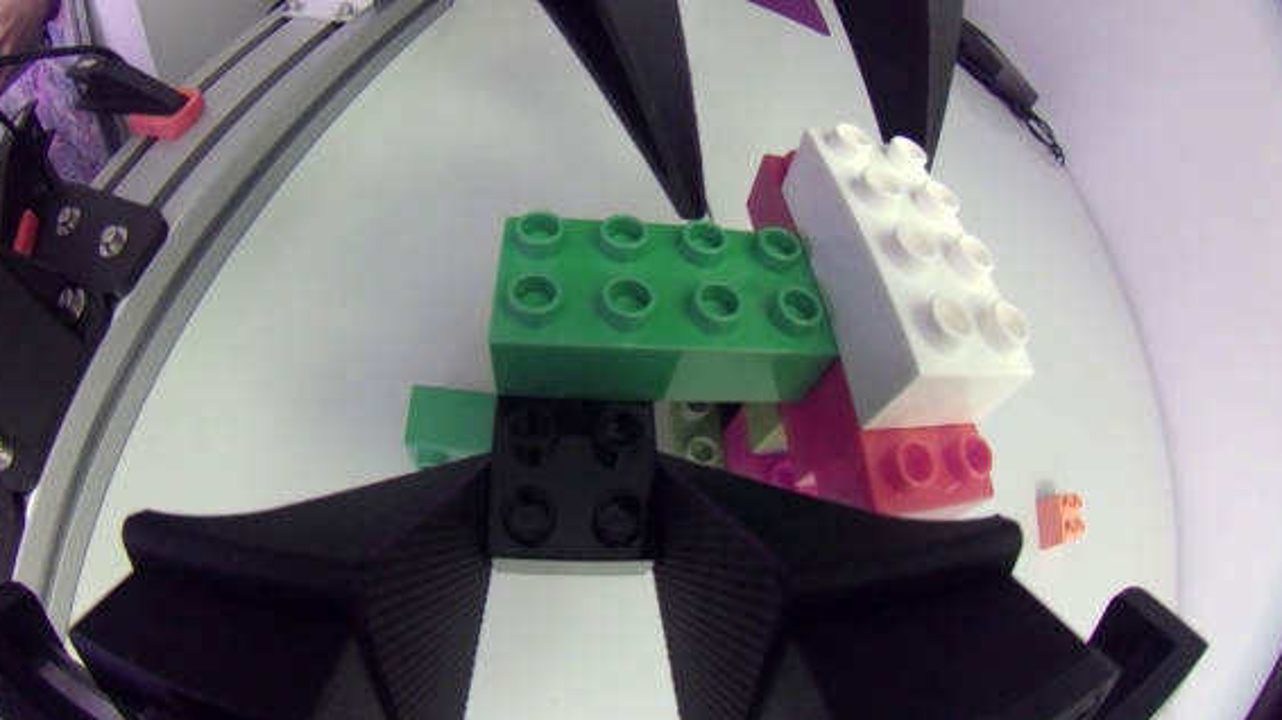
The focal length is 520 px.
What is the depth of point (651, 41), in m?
0.085
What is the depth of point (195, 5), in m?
0.742
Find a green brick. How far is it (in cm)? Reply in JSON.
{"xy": [648, 311], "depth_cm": 8.9}
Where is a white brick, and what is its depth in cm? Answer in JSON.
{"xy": [929, 329], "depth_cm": 6.9}
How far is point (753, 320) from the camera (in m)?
0.094
